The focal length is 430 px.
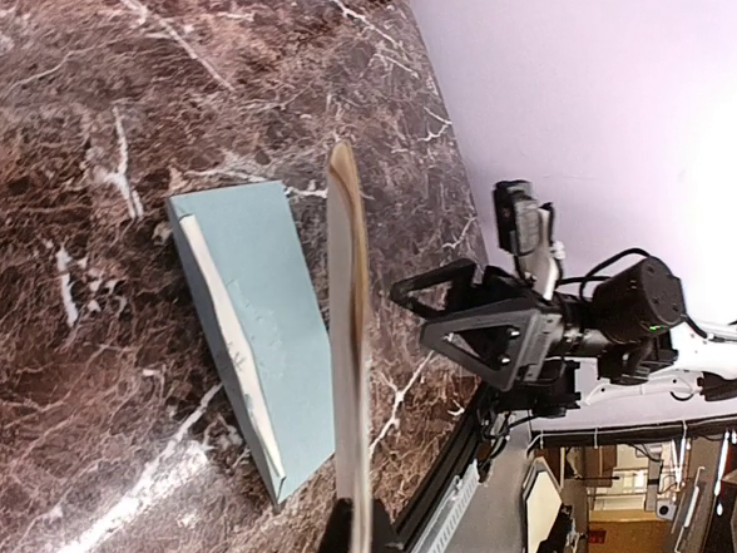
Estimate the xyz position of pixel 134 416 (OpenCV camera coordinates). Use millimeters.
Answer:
(-125, 75, 198)

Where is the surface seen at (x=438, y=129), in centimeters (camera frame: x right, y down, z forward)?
(11.2, -23.4, 65.8)

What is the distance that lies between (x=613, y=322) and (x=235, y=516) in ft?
1.021

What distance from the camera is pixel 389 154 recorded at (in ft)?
1.625

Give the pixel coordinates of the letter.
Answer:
(350, 359)

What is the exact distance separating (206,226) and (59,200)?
0.321 ft

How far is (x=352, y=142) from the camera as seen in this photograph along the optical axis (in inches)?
16.99

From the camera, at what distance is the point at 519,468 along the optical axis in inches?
30.73

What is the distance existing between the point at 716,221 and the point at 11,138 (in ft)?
3.014

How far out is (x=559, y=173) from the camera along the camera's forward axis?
2.383 ft

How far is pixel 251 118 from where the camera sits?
30.9 cm

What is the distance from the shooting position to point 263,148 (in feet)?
1.044

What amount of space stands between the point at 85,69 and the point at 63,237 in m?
0.103

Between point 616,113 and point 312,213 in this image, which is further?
point 616,113

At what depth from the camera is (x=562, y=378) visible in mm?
587

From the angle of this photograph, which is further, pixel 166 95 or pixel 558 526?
pixel 558 526

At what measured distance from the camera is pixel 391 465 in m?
0.399

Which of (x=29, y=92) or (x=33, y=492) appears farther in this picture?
(x=29, y=92)
